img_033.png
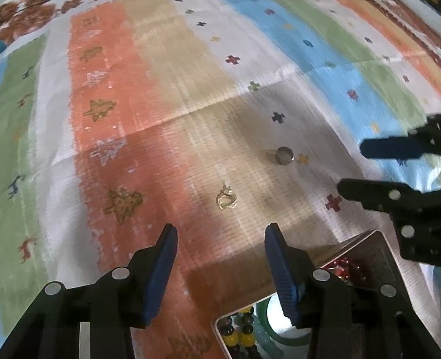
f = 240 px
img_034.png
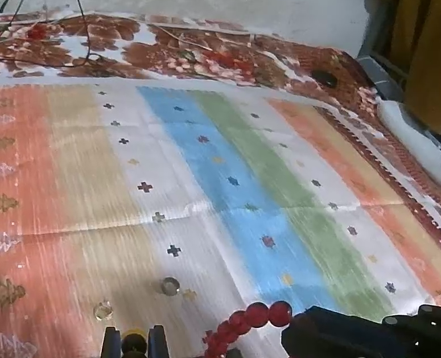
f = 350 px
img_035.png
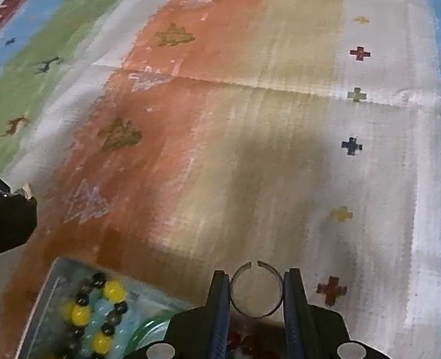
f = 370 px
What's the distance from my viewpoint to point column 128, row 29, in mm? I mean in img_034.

913

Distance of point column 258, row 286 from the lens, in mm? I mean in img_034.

396

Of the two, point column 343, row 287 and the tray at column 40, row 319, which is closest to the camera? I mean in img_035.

tray at column 40, row 319

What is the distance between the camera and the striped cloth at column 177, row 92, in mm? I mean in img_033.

277

